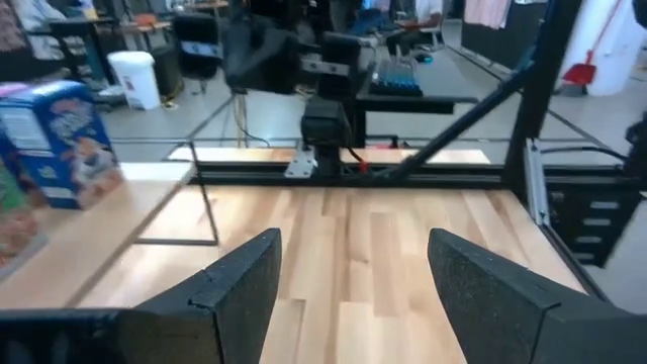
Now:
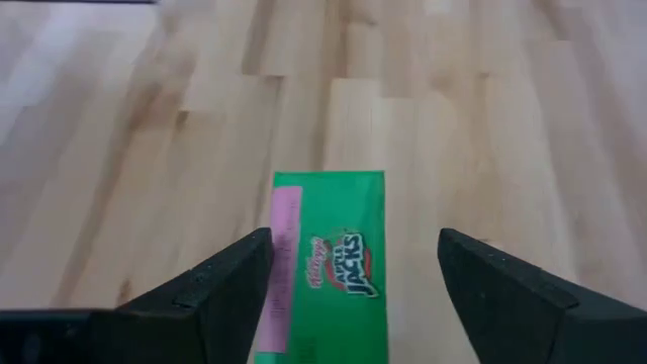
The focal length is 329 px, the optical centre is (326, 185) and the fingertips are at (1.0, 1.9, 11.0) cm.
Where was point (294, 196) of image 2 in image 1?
out of view
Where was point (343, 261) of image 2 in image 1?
out of view
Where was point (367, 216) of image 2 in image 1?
out of view
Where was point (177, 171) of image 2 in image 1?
out of view
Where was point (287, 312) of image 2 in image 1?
out of view
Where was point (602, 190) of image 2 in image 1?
out of view
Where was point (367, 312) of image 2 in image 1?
out of view
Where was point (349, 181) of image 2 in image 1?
out of view
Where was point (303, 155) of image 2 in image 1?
[319, 358]
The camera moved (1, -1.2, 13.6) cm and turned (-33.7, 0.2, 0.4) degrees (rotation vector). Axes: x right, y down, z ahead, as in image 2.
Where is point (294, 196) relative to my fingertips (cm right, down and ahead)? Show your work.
Same point in image 1: out of view, so can't triangulate
Depth ≈ 11.9 cm
Right of the camera = (x − centre x) × depth / focal length = (294 − 326) × 11.9 / 329 = -1.2 cm
Down from the camera = (y − centre y) × depth / focal length = (196 − 185) × 11.9 / 329 = 0.4 cm
Offset = (right, down, depth) − fingertips = (-1.2, 0.4, 11.9) − (1.0, 1.9, 11.0) = (-2.2, -1.5, 0.9) cm
Would the fingertips close on that exact spot? maybe
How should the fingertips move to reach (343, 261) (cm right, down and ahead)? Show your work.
Same point in image 1: out of view, so can't triangulate
Depth ≈ 10.6 cm
Right of the camera = (x − centre x) × depth / focal length = (343 − 326) × 10.6 / 329 = 0.5 cm
Down from the camera = (y − centre y) × depth / focal length = (261 − 185) × 10.6 / 329 = 2.4 cm
Offset = (right, down, depth) − fingertips = (0.5, 2.4, 10.6) − (1.0, 1.9, 11.0) = (-0.5, 0.5, -0.4) cm
Would the fingertips close on that exact spot? yes
